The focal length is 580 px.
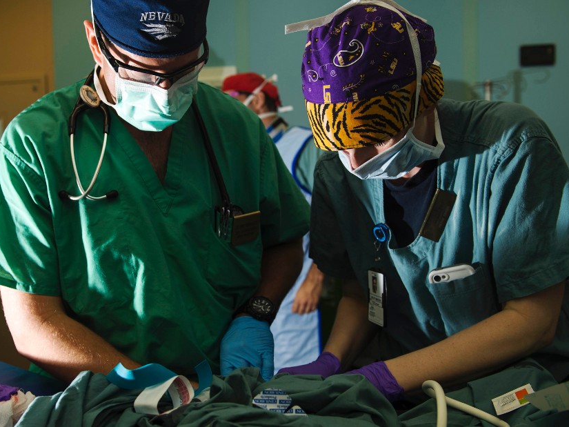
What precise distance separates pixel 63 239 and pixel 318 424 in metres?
0.66

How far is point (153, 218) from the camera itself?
1.26 m

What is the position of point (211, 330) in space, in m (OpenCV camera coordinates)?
(-0.17, 0.26, 1.31)

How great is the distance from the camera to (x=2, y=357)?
391 centimetres

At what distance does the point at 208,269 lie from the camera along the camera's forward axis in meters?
1.32

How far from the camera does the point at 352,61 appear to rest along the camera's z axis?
1.09 metres

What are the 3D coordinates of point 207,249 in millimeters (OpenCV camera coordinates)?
(-177, 82, 1323)

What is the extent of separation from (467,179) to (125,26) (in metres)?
0.77

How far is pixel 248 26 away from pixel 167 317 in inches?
110

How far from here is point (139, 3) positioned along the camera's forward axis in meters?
1.13

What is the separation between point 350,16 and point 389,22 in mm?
76

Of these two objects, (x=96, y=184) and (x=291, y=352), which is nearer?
(x=96, y=184)

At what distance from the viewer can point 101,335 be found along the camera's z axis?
1.22m

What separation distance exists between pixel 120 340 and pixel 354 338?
1.81ft

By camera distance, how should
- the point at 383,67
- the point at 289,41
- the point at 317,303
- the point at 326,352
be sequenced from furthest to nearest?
the point at 289,41, the point at 317,303, the point at 326,352, the point at 383,67

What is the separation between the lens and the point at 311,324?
2.79 m

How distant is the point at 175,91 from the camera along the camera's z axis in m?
1.23

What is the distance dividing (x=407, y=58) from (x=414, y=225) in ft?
1.25

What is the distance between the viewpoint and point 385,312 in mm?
1336

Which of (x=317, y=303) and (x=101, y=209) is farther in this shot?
(x=317, y=303)

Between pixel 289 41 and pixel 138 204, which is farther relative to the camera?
pixel 289 41

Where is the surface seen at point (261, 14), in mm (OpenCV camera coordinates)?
(-143, -1245, 3605)

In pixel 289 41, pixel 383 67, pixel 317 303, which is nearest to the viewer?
pixel 383 67
